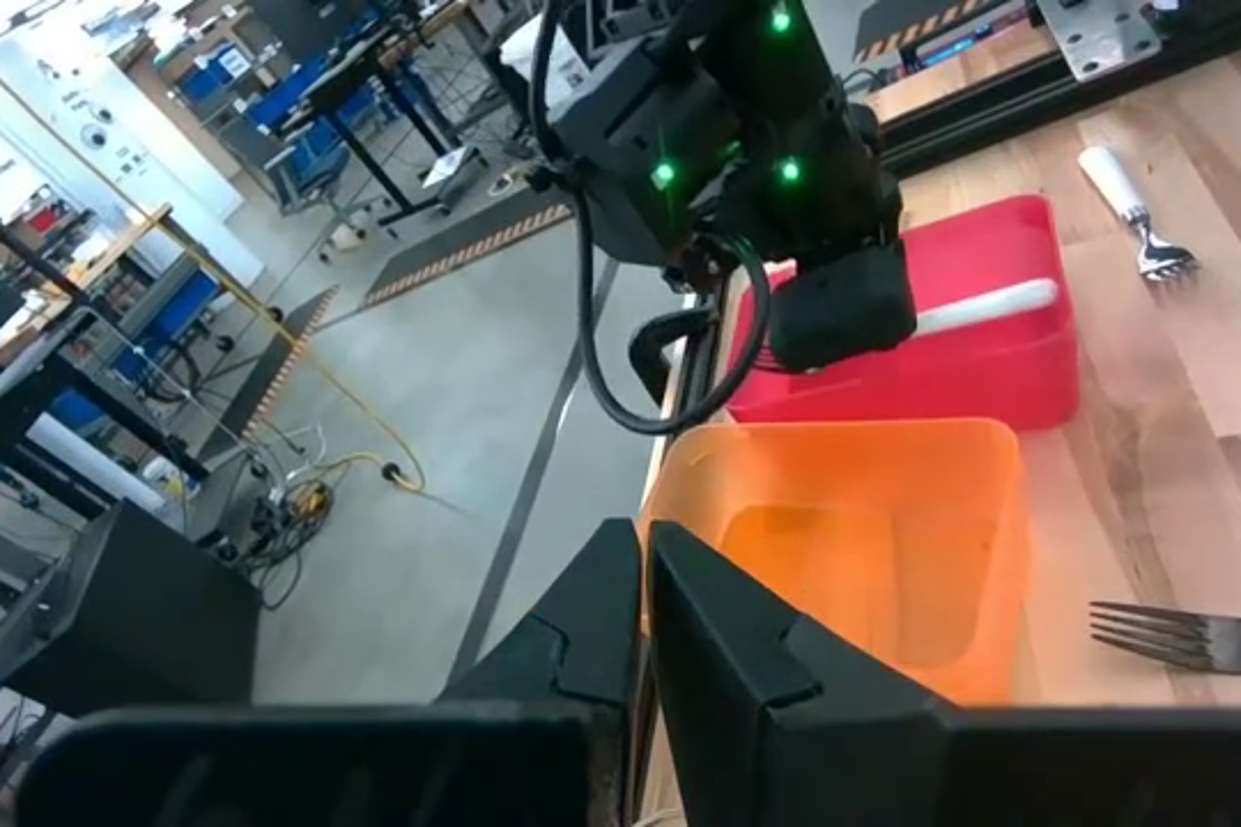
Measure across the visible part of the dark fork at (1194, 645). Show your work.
Real size ≈ 2.2 cm
Opposite edges: (1191, 669), (1198, 615)
Size in the image = √((1198 - 1191)² + (669 - 615)²) = 54 px
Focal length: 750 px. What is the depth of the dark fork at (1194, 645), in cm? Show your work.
Depth = focal length · real size / size in the image = 750 · 2.2 / 54 = 30.6 cm
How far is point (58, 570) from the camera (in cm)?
212.2
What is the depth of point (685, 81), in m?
0.292
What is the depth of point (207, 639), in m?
2.172
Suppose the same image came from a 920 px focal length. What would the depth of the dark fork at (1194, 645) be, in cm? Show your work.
Depth = focal length · real size / size in the image = 920 · 2.2 / 54 = 37.5 cm
